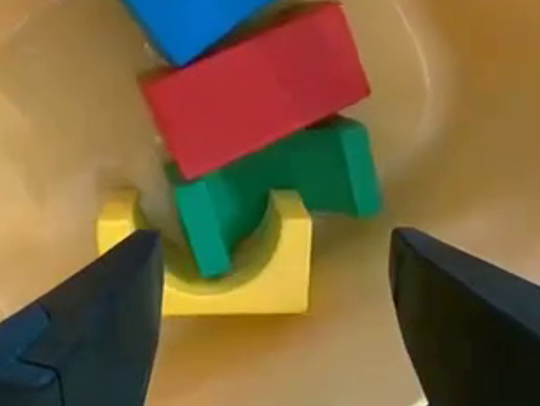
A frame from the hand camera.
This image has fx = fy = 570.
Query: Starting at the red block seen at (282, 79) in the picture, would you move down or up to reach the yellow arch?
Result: down
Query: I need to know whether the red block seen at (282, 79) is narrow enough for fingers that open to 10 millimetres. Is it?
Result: no
